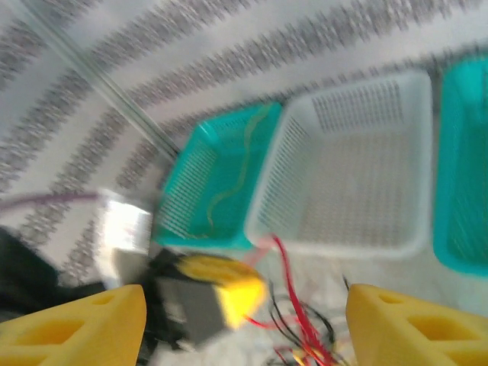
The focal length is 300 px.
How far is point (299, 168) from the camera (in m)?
0.614
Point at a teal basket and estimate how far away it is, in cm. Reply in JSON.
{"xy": [461, 200], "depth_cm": 41.1}
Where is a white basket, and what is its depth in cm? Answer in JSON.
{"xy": [343, 191], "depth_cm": 56.2}
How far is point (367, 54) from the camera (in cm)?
54.9
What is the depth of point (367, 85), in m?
0.556
